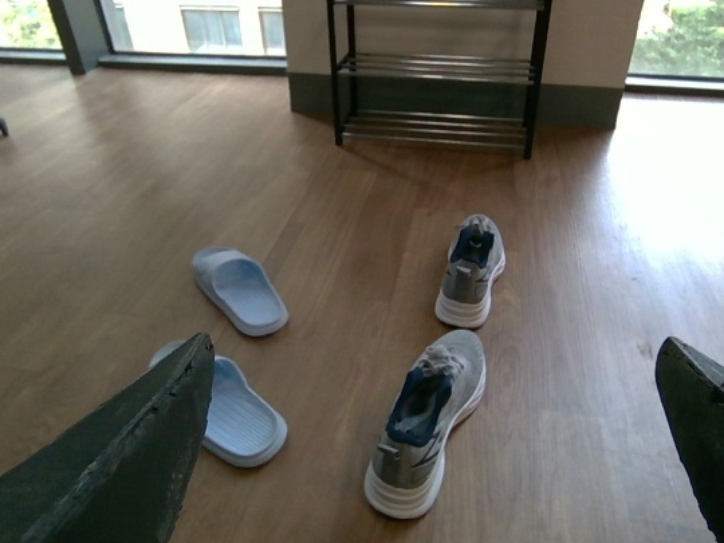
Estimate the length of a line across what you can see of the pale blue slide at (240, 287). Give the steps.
True size ≈ 9.2 cm
Edges: (220, 307), (262, 268)
Size in pixels = √((262 − 220)² + (307 − 268)²) = 57 px
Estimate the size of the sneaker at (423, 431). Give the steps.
True size ≈ 24.1 cm
Edges: (386, 514), (469, 331)
Size in pixels = √((469 − 386)² + (514 − 331)²) = 201 px
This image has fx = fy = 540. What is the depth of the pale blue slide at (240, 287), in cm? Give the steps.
Distance = focal length × true size / size in pixels = 540 × 9.2 / 57 = 87.2 cm
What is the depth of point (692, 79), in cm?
175.9
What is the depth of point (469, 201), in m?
1.163
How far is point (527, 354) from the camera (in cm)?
78.1
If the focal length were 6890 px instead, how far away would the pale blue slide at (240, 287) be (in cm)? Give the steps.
Distance = focal length × true size / size in pixels = 6890 × 9.2 / 57 = 1112.1 cm
